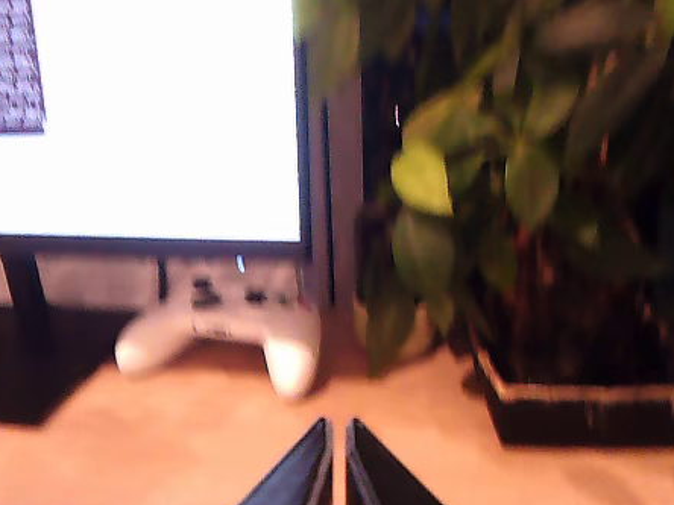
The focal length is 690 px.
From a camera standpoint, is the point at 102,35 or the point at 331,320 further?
the point at 331,320

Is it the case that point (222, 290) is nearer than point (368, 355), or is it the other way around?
point (368, 355)

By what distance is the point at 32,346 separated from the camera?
55.3cm

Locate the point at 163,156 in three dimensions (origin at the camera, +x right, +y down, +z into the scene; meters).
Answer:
(-0.104, -0.057, 0.415)

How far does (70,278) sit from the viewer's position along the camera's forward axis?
2.067 feet

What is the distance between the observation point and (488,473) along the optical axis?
39.1 cm

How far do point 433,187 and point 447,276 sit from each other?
2.09 inches

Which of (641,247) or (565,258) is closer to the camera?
(641,247)

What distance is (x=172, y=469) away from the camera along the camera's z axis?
15.99 inches

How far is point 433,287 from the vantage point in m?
0.404

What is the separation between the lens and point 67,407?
47.7 centimetres

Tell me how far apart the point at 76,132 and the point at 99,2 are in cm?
7.6

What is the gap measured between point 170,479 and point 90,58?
0.251 meters

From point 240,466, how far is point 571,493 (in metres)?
0.189

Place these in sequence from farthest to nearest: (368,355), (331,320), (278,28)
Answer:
(331,320) → (368,355) → (278,28)

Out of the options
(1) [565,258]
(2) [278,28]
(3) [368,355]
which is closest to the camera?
(2) [278,28]

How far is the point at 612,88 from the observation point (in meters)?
0.353

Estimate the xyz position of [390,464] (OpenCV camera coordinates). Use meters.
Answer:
(0.008, 0.033, 0.107)

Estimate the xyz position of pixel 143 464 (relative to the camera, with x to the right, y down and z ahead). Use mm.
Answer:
(-117, 129, 412)

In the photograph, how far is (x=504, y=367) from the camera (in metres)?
0.459

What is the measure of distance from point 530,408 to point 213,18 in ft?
0.929

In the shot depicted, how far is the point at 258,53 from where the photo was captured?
38.9 centimetres

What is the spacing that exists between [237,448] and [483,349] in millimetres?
169
